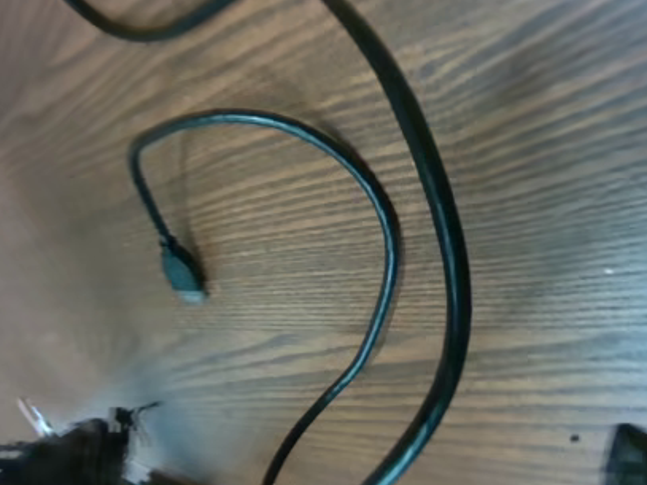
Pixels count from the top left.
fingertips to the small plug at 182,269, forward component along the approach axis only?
Approx. 16.3 cm.
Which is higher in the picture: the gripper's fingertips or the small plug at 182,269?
The small plug at 182,269.
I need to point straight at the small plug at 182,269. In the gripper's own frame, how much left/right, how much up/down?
Left: 9.7 cm, then down: 4.3 cm.
